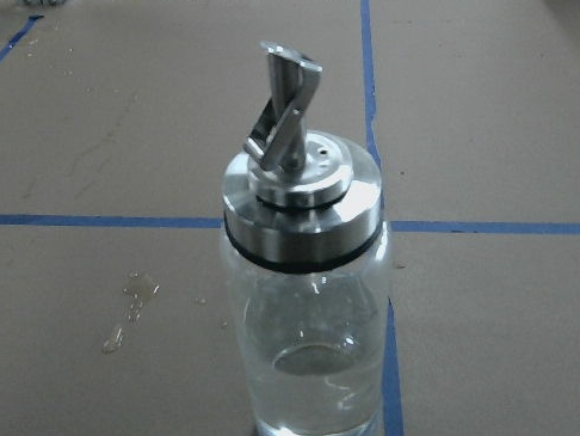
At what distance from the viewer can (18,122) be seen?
1.643 ft

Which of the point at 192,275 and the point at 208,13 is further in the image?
the point at 208,13

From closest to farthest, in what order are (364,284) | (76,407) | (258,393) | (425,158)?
1. (364,284)
2. (258,393)
3. (76,407)
4. (425,158)

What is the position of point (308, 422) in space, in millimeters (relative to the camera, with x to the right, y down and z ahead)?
(7, 82, 227)

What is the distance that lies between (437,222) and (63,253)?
260mm

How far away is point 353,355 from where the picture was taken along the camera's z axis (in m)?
0.201

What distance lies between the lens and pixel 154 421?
0.292 meters

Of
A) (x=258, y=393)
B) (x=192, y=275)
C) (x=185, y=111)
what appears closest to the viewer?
(x=258, y=393)

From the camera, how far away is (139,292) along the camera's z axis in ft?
1.164

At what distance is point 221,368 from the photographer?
31.3cm

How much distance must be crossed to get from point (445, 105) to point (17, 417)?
0.402m

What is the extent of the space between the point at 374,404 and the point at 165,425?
0.115m

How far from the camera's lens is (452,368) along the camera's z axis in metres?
0.308

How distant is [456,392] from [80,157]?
34.1 centimetres

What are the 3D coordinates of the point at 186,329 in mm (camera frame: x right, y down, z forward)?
(-62, 66, 333)

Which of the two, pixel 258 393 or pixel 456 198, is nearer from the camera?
pixel 258 393

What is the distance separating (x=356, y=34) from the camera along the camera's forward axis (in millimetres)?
601

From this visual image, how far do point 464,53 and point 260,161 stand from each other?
0.470 metres

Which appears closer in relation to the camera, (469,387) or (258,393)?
(258,393)

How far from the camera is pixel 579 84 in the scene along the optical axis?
0.510m

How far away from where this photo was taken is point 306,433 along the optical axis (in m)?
0.233

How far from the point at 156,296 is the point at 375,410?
162 mm

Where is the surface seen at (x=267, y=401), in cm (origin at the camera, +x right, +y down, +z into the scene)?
(-0.9, 7.4, 22.6)
